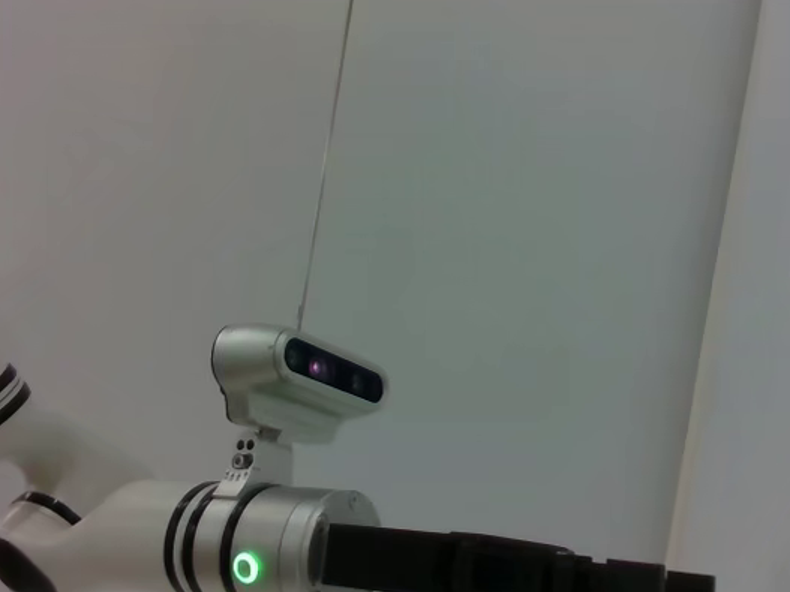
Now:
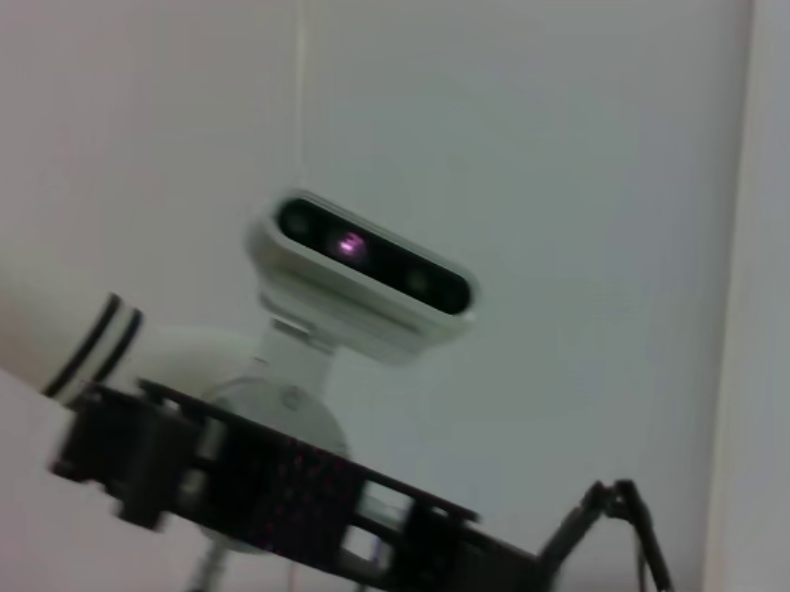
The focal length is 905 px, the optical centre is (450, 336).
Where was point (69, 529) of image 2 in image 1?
hidden
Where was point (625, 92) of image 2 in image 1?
[612, 193]
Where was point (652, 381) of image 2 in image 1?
[616, 464]
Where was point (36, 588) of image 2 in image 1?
out of view
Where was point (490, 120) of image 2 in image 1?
[489, 204]
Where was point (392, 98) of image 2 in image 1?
[401, 173]
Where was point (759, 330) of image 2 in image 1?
[719, 423]
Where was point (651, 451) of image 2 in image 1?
[610, 533]
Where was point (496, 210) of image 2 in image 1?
[486, 286]
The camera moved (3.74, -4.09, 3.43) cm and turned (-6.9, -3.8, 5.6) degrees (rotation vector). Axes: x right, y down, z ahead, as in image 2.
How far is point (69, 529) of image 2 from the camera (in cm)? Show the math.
Same point in image 1: hidden, so can't triangulate
Estimated depth ≈ 72.0 cm
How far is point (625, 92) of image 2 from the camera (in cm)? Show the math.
Same point in image 1: (612, 193)
Lens distortion: small
Corrected for the turn = (612, 193) rotated by (6.9, 3.8, -5.6) degrees = (659, 57)
Shift in y = 57 − 92 = -35 px
Pixels from centre = 57 − 336 = -279 px
Depth = (focal length × move down − pixels from centre × move ahead) ÷ shift = (905 × (-4.09) − (-279) × 3.43) ÷ (-35) = (-3701.45 − (-956.97)) ÷ (-35) = -2744.48 ÷ (-35) = 78.4 cm
